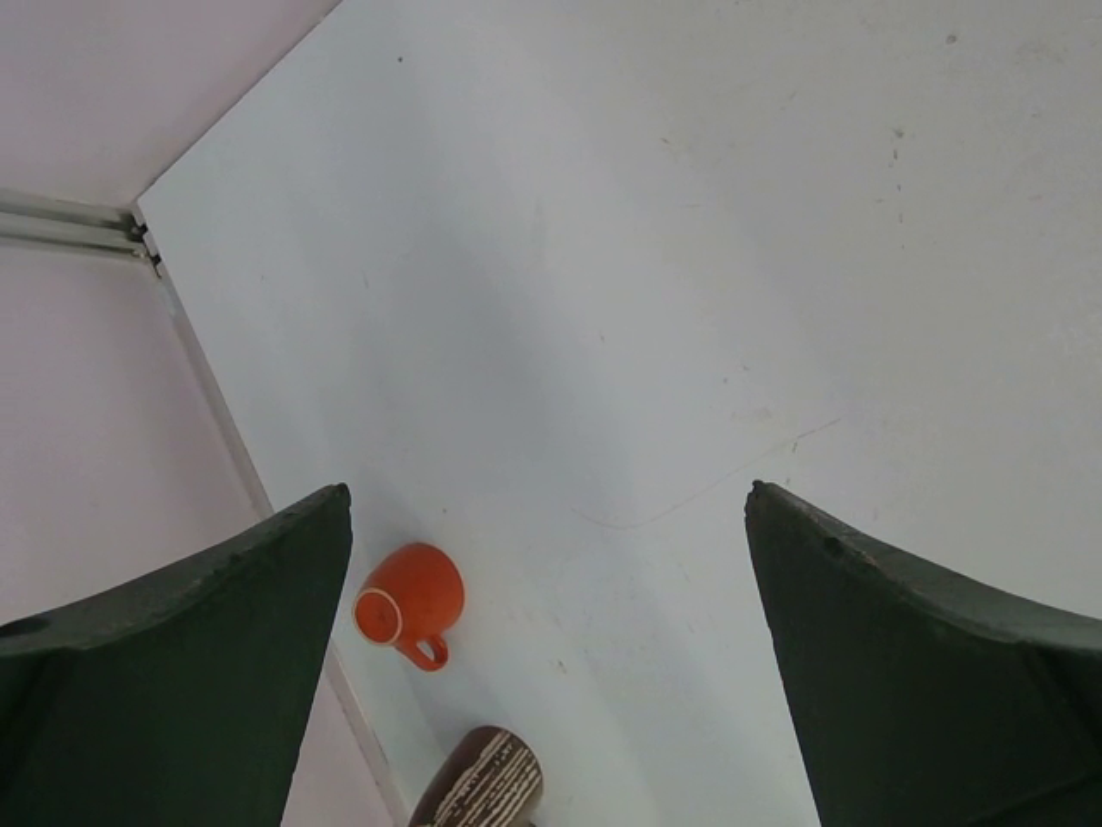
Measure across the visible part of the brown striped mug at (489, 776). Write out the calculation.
Actual size ≈ 7.1 cm
Endpoints: (434, 776), (541, 776)
Size in pixels = 541 - 434 = 107 px
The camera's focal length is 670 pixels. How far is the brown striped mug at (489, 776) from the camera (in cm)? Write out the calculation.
Distance from the camera = focal length · actual size / size in pixels = 670 · 7.1 / 107 = 44.5 cm
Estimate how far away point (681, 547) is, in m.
0.399
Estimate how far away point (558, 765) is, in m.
0.446
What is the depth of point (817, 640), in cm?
10.9
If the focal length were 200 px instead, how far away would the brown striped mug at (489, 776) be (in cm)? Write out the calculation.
Distance from the camera = focal length · actual size / size in pixels = 200 · 7.1 / 107 = 13.3 cm
